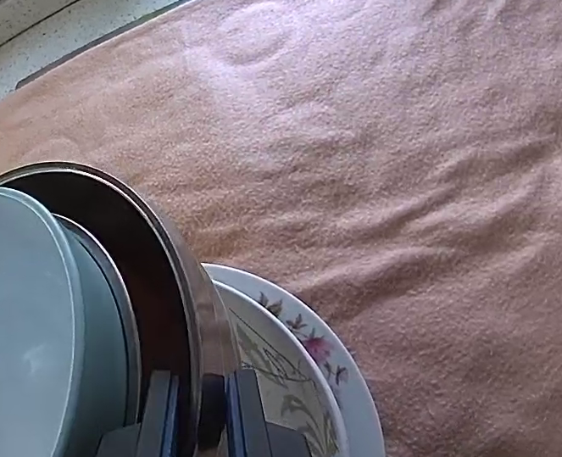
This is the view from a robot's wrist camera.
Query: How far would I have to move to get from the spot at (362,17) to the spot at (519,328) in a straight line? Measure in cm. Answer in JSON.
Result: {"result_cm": 21.2}
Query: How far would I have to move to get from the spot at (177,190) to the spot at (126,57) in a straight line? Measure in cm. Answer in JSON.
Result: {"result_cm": 15.0}
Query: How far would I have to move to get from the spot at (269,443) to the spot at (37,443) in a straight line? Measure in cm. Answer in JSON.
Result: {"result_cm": 6.7}
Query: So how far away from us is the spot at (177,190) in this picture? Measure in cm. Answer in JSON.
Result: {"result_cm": 30.1}
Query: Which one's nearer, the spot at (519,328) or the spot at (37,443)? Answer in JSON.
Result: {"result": "spot at (37,443)"}
